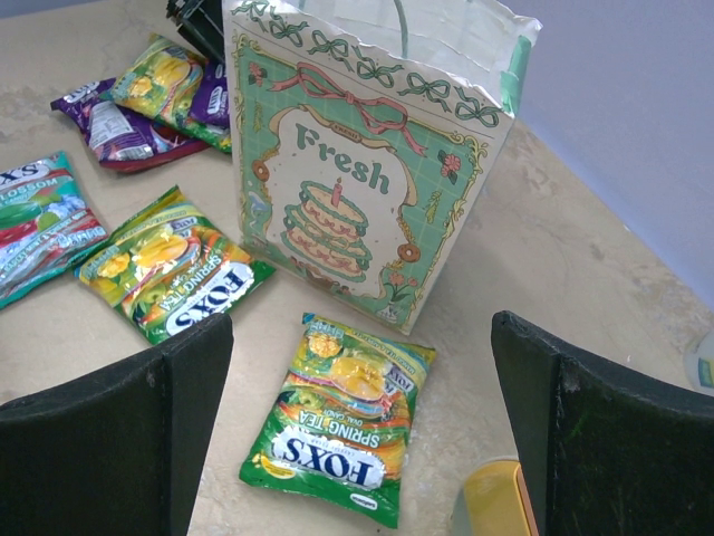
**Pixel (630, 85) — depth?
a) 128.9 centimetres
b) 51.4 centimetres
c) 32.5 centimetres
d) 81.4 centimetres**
b

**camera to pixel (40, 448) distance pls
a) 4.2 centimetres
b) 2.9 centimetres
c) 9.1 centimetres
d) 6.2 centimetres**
d

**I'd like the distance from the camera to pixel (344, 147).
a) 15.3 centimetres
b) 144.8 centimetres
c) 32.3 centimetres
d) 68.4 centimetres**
c

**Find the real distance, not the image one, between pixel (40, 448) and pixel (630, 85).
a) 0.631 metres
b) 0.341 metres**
a

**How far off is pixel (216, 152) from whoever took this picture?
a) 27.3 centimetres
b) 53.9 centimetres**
b

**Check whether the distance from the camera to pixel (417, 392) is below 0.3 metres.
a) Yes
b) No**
b

